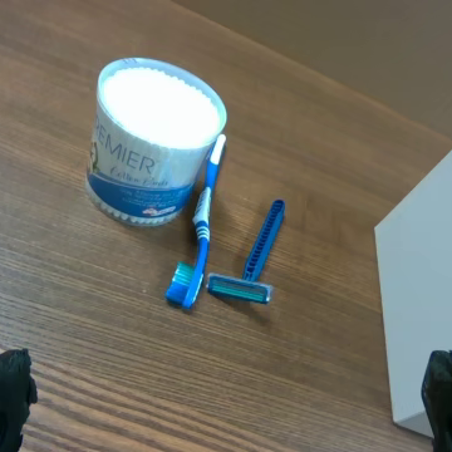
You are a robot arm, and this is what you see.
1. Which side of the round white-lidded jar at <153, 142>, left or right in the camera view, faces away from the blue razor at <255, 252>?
left
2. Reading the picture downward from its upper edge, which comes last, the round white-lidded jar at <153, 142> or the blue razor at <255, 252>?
the blue razor
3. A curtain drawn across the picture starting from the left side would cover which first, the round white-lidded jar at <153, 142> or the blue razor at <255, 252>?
the round white-lidded jar
